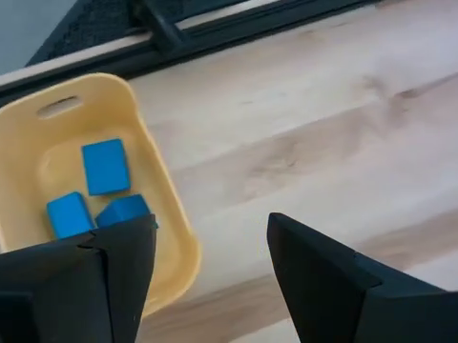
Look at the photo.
Give the depth of the blue block @ (x=105, y=162) relative to the camera. Roughly is fine. 237 mm
Give the depth of the yellow tray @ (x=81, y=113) relative to the camera. Roughly is fine. 239 mm
Does the yellow tray appear on the left or right relative to the tool tip? left
Find how much the yellow tray is above or below the end effector axis, per the wrist camera. Roughly is fine. up 18 mm
